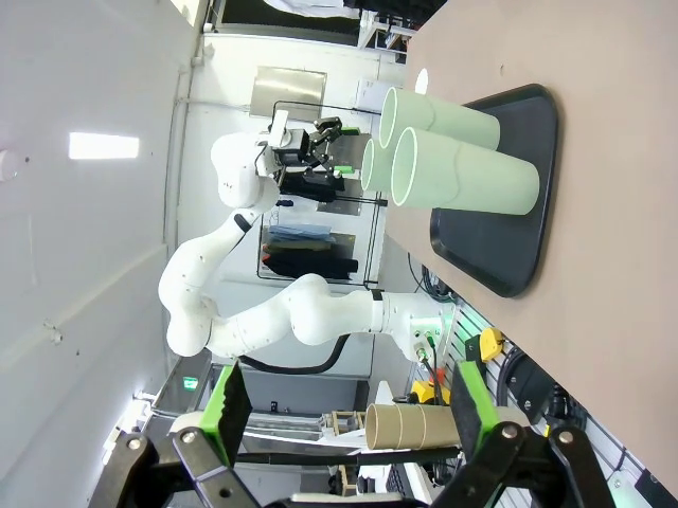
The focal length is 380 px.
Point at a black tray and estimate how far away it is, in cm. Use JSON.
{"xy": [495, 248], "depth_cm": 48.8}
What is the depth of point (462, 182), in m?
0.378
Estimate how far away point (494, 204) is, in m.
0.402
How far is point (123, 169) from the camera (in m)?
2.819
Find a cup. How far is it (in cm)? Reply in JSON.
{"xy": [441, 171], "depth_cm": 37.0}
